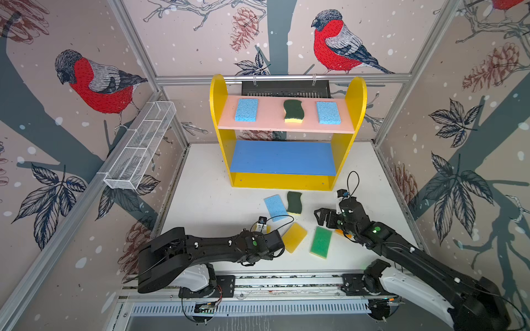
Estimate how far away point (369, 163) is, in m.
1.136
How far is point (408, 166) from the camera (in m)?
0.976
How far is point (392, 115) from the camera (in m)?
1.106
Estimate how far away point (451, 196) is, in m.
0.744
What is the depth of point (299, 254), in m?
0.830
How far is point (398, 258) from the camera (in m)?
0.524
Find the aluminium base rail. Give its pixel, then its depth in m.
(240, 285), 0.762 m
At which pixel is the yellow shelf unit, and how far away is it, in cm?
(294, 164), 96.1 cm
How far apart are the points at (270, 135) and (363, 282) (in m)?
0.863
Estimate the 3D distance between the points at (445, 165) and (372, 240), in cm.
47.4
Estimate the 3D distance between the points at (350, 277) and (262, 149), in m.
0.646
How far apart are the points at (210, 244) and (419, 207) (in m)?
0.937
